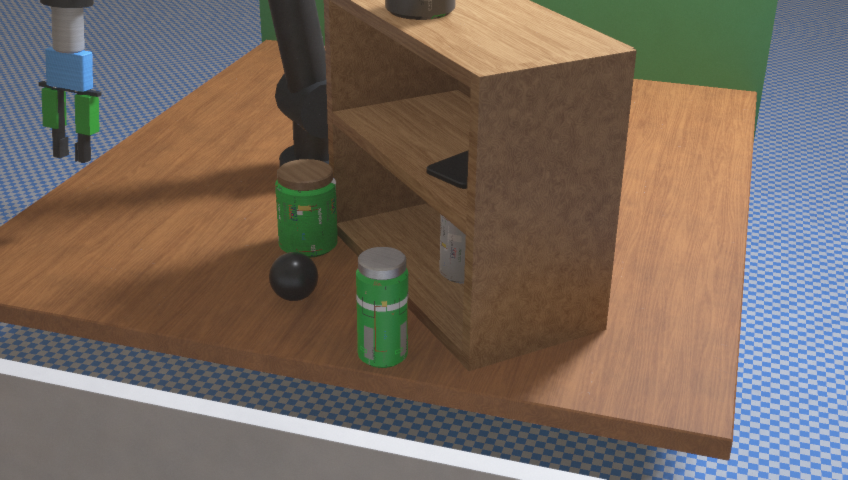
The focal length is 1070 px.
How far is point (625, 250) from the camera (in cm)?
153.7
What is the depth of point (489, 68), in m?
1.120
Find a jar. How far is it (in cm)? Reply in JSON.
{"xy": [306, 207], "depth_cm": 146.3}
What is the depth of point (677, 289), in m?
1.442
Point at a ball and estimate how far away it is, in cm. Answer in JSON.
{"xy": [293, 276], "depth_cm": 136.4}
